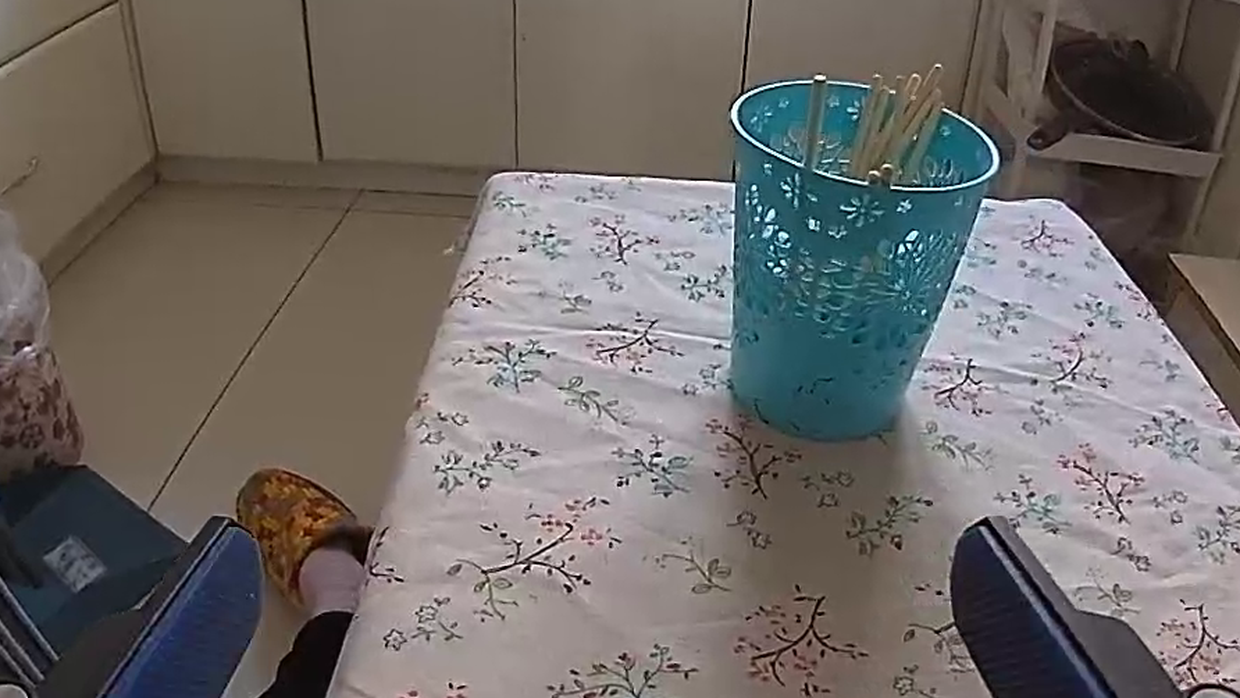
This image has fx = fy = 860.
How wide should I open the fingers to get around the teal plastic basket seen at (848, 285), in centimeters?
about 11.2 centimeters
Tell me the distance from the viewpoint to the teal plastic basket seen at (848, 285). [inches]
about 14.9 inches
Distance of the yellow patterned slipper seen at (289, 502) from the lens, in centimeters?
about 80.8 centimeters
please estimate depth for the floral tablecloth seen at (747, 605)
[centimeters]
about 34.8 centimeters
